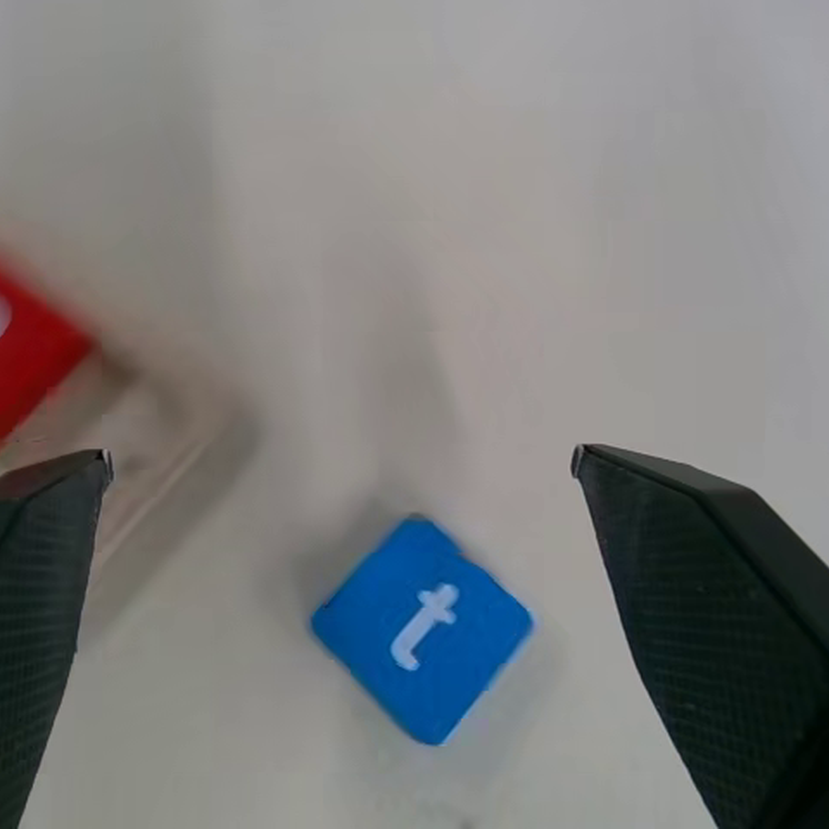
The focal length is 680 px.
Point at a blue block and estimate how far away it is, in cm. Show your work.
Location: (423, 629)
Endpoints: (358, 568), (485, 688)
Span in pixels = √((485 - 358)² + (688 - 568)²) = 175 px
Real span ≈ 3.3 cm
Distance = focal length × real span / span in pixels = 680 × 3.3 / 175 = 12.8 cm
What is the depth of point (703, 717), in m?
0.072
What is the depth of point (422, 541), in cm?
14.1
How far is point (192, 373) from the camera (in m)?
0.155
